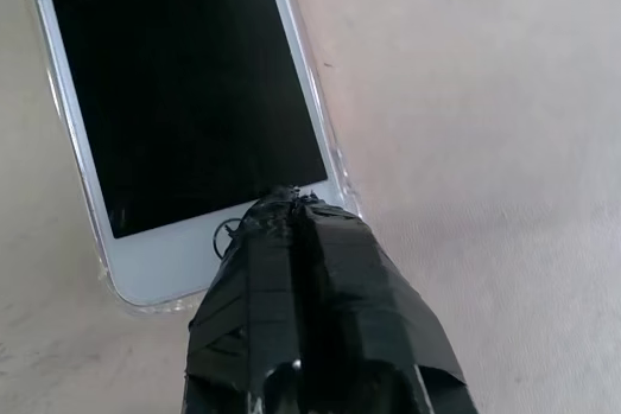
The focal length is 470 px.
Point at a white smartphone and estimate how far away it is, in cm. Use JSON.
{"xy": [189, 101], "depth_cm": 11.3}
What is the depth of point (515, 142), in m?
0.12
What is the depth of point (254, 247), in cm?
7.4
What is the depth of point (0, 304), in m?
0.11
